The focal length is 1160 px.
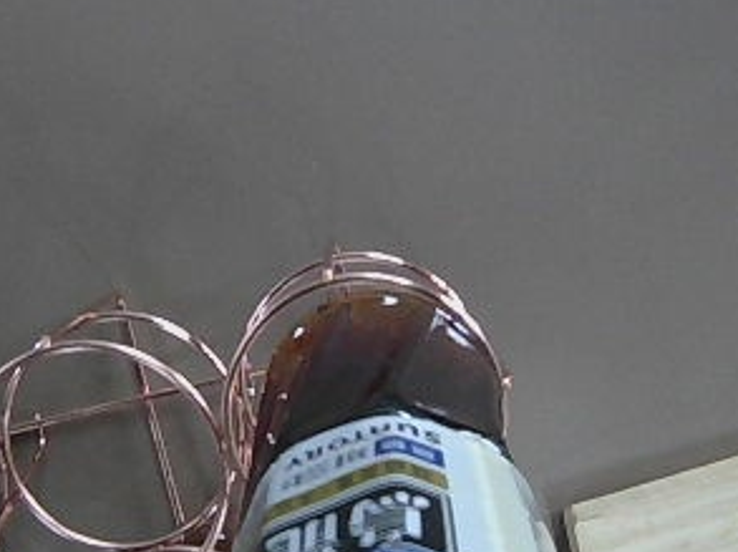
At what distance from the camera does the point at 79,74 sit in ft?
1.480

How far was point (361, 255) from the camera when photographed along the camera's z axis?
47.4cm

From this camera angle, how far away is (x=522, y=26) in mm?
470

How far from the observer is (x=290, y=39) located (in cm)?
45.9

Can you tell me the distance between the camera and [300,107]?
0.464 m

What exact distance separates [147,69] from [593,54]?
179 mm

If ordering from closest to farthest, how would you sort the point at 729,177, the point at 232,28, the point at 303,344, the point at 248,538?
the point at 248,538
the point at 303,344
the point at 232,28
the point at 729,177

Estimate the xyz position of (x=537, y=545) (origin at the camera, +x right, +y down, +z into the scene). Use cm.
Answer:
(2.8, 4.4, 19.3)

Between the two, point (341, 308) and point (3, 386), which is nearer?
point (341, 308)

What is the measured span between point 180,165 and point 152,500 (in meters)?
0.139

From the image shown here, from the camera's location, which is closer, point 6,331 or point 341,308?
point 341,308

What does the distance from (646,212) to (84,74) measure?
0.772 feet

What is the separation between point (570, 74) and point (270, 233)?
0.451 ft

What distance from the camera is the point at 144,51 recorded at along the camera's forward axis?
453 mm

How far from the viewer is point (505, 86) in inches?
18.62

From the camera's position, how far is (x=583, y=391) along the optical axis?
0.497m

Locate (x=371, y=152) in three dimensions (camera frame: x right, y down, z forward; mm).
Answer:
(1, -50, 470)

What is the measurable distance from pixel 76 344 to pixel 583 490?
0.728 ft

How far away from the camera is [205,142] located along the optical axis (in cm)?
46.1

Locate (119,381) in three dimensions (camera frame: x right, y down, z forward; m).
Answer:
(-0.102, 0.043, 0.472)

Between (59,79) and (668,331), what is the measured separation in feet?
0.889

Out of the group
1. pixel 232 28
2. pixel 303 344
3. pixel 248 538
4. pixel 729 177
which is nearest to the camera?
pixel 248 538
